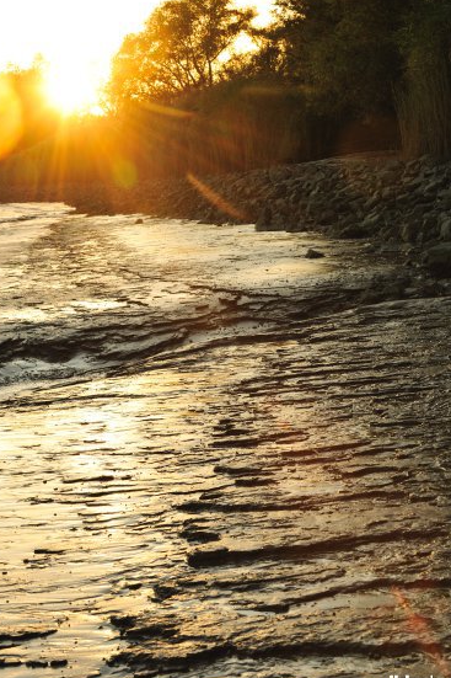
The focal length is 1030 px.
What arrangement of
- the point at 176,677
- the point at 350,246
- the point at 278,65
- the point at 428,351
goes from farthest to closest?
1. the point at 278,65
2. the point at 350,246
3. the point at 428,351
4. the point at 176,677

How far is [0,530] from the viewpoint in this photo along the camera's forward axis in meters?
4.06

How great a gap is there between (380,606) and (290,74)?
104 feet

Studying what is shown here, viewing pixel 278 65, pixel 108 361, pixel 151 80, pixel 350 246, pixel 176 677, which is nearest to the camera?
pixel 176 677

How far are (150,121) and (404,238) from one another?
33.5 m

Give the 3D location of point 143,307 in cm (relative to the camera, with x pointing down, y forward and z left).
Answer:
(-32, 1019, 81)

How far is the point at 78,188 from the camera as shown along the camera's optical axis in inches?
2196

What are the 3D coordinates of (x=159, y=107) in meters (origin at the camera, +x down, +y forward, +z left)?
(-11.36, 50.71, 3.26)

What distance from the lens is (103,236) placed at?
822 inches

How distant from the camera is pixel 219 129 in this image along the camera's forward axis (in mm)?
35361

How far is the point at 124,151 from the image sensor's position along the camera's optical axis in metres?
50.2

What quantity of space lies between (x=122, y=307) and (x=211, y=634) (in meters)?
7.35

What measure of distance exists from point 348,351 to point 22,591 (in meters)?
4.08

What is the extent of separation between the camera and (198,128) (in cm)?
3783

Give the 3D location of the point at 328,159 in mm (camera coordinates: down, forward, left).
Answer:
(-4744, 27277, -2729)

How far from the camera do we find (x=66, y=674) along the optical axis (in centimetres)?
291

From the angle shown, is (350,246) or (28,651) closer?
(28,651)

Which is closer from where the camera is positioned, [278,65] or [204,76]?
[278,65]

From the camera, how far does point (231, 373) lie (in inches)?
271

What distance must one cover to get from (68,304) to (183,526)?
274 inches

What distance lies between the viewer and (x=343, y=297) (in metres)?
10.1

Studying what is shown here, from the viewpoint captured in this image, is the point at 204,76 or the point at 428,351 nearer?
the point at 428,351

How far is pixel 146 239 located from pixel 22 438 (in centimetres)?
1407
